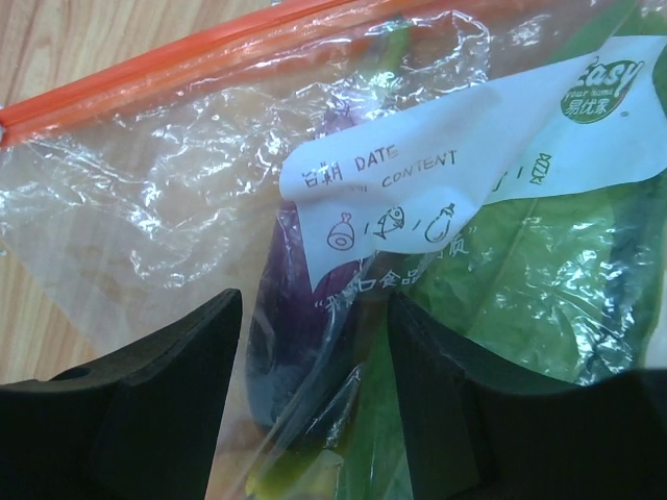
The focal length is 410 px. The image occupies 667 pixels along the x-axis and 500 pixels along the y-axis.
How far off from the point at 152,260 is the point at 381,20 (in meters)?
0.14

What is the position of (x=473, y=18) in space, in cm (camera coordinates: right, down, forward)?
(5.4, -8.7, 15.2)

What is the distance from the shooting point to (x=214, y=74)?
157mm

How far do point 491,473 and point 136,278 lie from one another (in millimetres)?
163

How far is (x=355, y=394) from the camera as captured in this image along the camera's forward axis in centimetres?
15.7

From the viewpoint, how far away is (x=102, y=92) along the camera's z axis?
0.16 metres

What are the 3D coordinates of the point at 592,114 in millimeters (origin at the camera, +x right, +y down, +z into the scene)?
(91, -46, 140)

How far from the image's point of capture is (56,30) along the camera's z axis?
0.15 m

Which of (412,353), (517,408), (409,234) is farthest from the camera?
(409,234)

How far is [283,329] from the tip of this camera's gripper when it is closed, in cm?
1.5

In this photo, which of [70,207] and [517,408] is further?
[70,207]

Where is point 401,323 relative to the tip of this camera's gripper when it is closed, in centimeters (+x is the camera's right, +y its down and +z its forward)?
(2.7, 0.3, -3.0)

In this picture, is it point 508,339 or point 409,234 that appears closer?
point 409,234

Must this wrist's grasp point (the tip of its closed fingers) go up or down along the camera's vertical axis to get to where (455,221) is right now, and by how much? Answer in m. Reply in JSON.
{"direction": "up", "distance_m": 0.028}

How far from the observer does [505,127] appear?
0.413ft

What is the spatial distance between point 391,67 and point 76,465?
0.15m

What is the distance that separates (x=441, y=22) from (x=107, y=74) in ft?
0.42

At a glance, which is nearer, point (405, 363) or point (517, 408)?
point (517, 408)

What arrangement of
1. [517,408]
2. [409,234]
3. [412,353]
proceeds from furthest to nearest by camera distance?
1. [409,234]
2. [412,353]
3. [517,408]

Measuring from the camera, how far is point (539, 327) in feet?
0.52

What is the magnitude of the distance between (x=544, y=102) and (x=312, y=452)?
6.00 inches

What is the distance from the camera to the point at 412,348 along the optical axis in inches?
4.19

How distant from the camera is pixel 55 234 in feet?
0.56

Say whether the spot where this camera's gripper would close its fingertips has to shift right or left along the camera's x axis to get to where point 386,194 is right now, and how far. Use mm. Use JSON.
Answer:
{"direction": "right", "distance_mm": 24}

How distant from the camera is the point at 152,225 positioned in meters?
0.17

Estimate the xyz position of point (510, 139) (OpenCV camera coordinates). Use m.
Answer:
(0.057, -0.034, 0.127)

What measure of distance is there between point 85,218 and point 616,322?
22.1 cm
